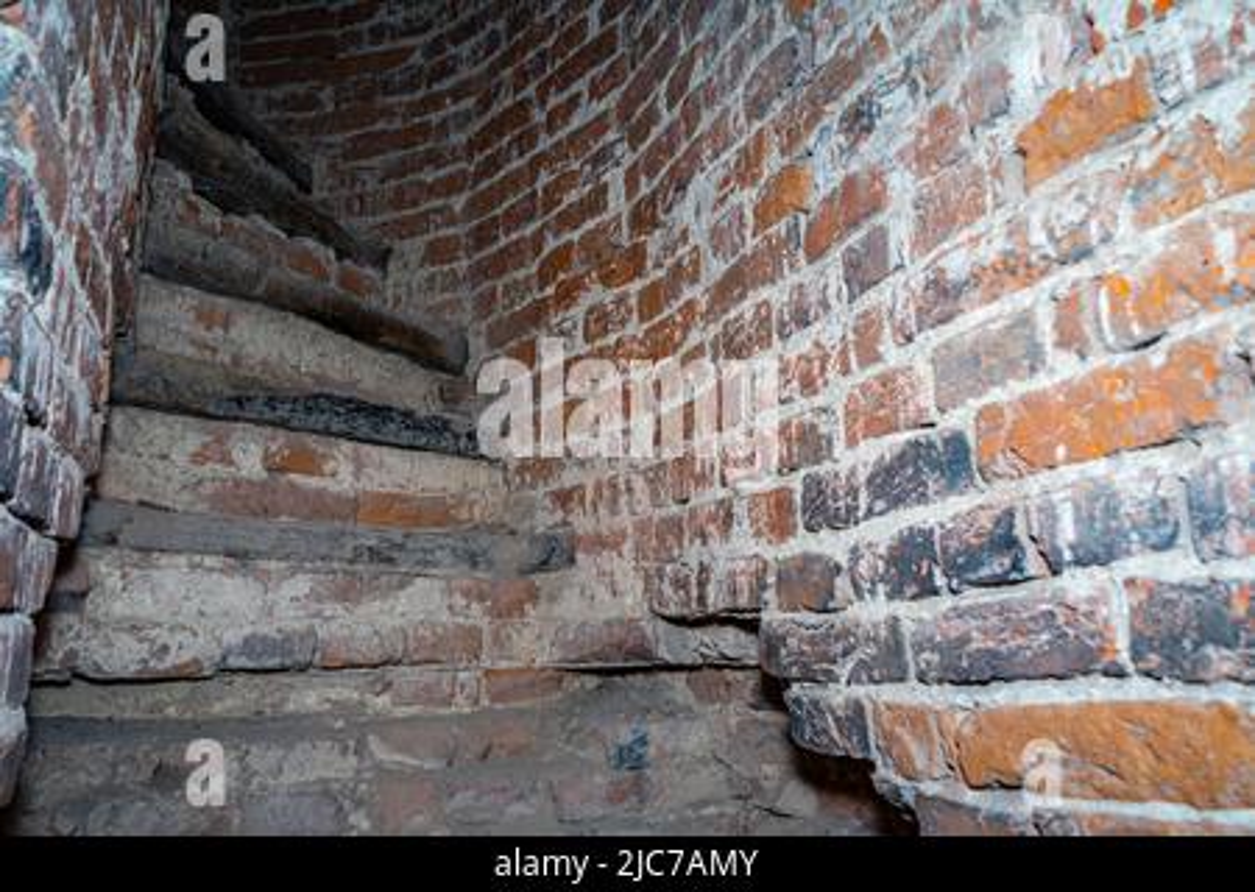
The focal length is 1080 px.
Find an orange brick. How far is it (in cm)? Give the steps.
Location: (1111, 411)
Edge pixels: (977, 450), (1242, 374)
Size in pixels = sqrt((1242 - 977)^2 + (450 - 374)^2) = 276 px
Actual size ≈ 23.3 cm
Distance from the camera = focal length * actual size / size in pixels = 1080 * 23.3 / 276 = 91.2 cm
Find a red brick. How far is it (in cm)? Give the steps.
Location: (1083, 124)
Edge pixels: (1027, 160), (1147, 82)
Size in pixels = sqrt((1147 - 1027)^2 + (160 - 82)^2) = 143 px
Actual size ≈ 12.8 cm
Distance from the camera = focal length * actual size / size in pixels = 1080 * 12.8 / 143 = 96.7 cm
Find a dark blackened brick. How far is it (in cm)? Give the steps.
Location: (1019, 639)
Edge pixels: (913, 650), (1114, 628)
Size in pixels = sqrt((1114 - 913)^2 + (650 - 628)^2) = 202 px
Actual size ≈ 18.3 cm
Distance from the camera = focal length * actual size / size in pixels = 1080 * 18.3 / 202 = 97.8 cm
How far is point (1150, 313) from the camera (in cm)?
88.8
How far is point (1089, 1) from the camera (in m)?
0.961
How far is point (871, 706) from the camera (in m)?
1.147
